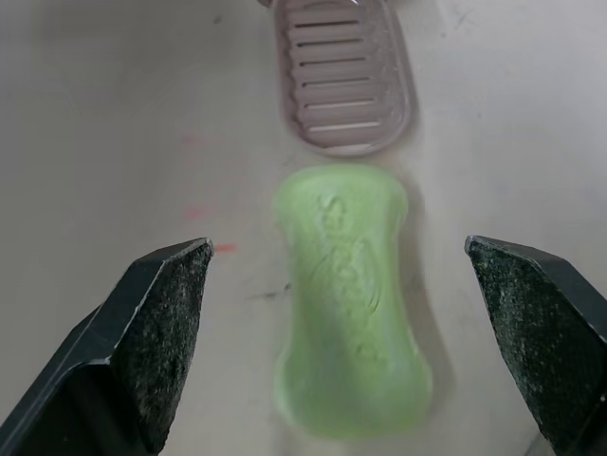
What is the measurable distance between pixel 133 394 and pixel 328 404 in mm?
73

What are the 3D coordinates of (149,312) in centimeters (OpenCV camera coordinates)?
(-2.8, 1.5, 6.6)

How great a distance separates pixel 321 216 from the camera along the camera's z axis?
0.144 meters

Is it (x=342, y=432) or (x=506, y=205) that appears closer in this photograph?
(x=342, y=432)

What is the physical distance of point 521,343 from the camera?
0.257 feet

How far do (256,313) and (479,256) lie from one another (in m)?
0.075

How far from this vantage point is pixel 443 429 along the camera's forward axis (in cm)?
11.5

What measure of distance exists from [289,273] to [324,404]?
1.79 inches

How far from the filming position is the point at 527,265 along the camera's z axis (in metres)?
0.076

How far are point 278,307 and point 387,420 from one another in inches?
1.98

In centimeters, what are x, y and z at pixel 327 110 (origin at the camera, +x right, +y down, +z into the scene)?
(1.1, -5.3, 16.6)

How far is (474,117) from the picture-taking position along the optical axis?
167 millimetres

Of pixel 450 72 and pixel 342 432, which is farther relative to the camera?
pixel 450 72

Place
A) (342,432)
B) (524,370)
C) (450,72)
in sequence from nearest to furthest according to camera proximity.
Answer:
(524,370) → (342,432) → (450,72)

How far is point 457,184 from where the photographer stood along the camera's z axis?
0.153 meters

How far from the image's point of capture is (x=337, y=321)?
0.125 m

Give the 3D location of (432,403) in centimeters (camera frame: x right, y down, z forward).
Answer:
(4.2, 5.7, 11.9)

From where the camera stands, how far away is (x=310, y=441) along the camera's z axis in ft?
0.379

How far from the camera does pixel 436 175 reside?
0.506 ft

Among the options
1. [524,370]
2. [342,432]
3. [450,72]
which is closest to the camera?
[524,370]

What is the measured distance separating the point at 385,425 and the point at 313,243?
6.5 cm

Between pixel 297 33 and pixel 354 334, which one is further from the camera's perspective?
pixel 297 33

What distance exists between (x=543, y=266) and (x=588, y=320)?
0.049ft
